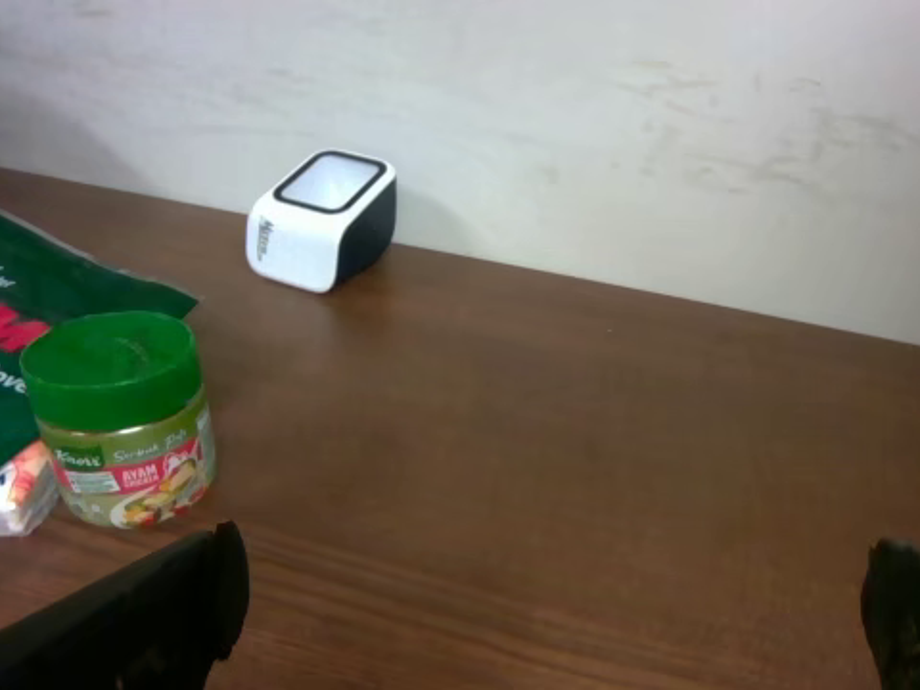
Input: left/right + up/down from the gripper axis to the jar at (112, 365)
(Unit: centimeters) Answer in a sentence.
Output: Move the gripper 18.6cm left and 4.8cm down.
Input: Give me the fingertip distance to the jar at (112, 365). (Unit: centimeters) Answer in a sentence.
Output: The fingertips are 25.3cm from the jar.
